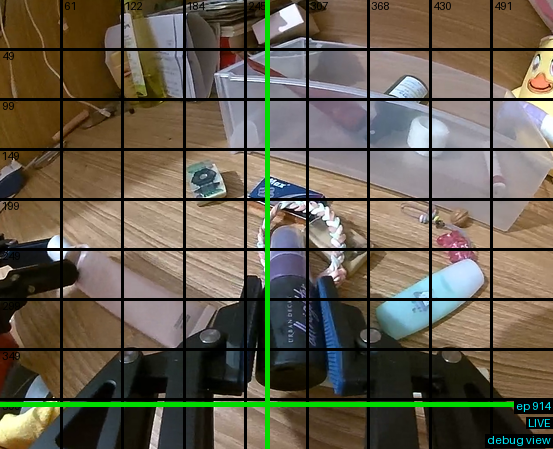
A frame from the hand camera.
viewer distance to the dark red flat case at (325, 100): 16.3 centimeters.
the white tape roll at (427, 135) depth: 14.5 centimeters.
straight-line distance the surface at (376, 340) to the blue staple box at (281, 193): 13.5 centimeters.
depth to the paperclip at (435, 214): 17.5 centimeters.
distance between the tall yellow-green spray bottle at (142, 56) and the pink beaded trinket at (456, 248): 43.6 centimeters.
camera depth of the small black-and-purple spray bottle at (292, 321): 8.8 centimeters.
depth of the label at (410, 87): 21.7 centimeters.
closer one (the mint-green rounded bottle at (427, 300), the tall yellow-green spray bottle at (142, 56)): The mint-green rounded bottle.
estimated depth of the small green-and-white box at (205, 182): 19.8 centimeters.
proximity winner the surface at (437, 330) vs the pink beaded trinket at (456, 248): The surface at (437, 330).
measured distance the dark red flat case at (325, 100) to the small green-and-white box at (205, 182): 10.6 centimeters.
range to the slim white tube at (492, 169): 13.2 centimeters.
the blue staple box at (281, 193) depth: 19.2 centimeters.
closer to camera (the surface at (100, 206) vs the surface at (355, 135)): The surface at (355, 135).
